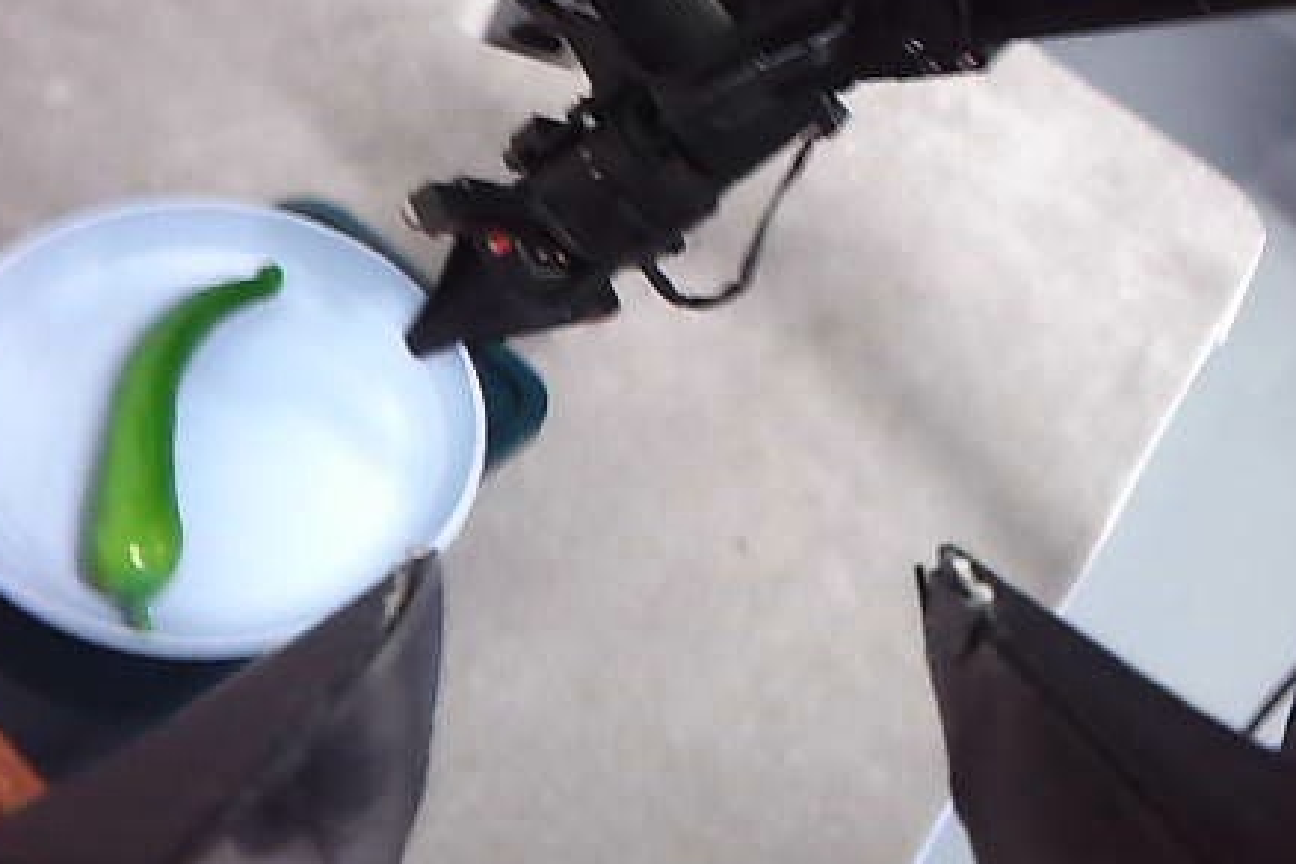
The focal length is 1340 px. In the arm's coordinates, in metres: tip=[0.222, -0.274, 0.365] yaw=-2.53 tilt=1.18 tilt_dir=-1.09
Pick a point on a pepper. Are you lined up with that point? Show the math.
Pepper: at (137, 537)
Going straight down, the gripper lands: below the picture
Offset right in the picture: about -0.105 m
Offset up in the picture: about 0.212 m
Picture right, in the arm's axes = (cos(yaw), sin(yaw)) = (cos(-2.53), sin(-2.53)) = (-0.819, -0.574)
Picture up, in the arm's axes = (-sin(yaw), cos(yaw)) = (0.574, -0.819)
Move = offset right * picture right + offset up * picture up = -0.105 * (-0.819, -0.574) + 0.212 * (0.574, -0.819) = (0.208, -0.113) m
Goal = tip + move = (0.222, -0.274) + (0.208, -0.113) = (0.430, -0.387) m
Distance to move = sqrt(0.208^2 + (-0.113)^2) = 0.237 m
Lined up (within 0.02 m)? 0.237 >= 0.02, so no
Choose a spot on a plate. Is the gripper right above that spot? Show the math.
Plate: at (326, 442)
Going straight down, the gripper lands: below the picture
Offset right in the picture: about -0.052 m
Offset up in the picture: about 0.287 m
Picture right, in the arm's axes = (cos(yaw), sin(yaw)) = (cos(-2.53), sin(-2.53)) = (-0.819, -0.574)
Picture up, in the arm's axes = (-sin(yaw), cos(yaw)) = (0.574, -0.819)
Move = offset right * picture right + offset up * picture up = -0.052 * (-0.819, -0.574) + 0.287 * (0.574, -0.819) = (0.207, -0.205) m
Goal = tip + move = (0.222, -0.274) + (0.207, -0.205) = (0.429, -0.479) m
Distance to move = sqrt(0.207^2 + (-0.205)^2) = 0.291 m
Lined up (within 0.02 m)? 0.291 >= 0.02, so no
